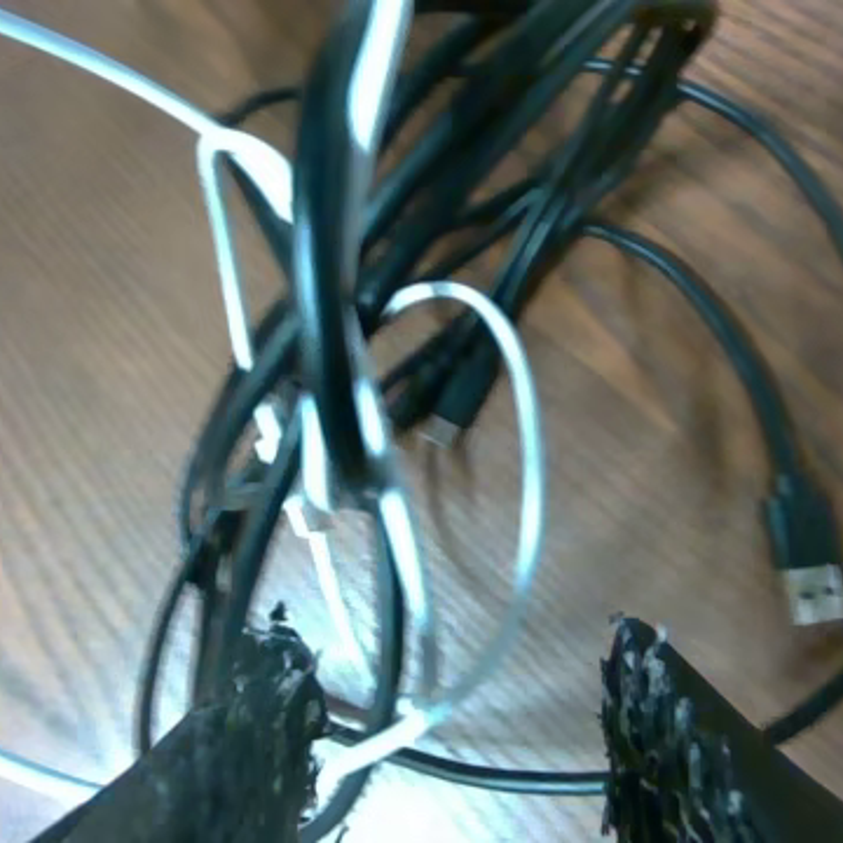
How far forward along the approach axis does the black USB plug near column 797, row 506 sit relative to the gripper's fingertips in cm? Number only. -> 8.6
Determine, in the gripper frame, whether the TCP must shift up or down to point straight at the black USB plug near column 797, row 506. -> down
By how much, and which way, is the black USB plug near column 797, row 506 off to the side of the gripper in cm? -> 8.4 to the right
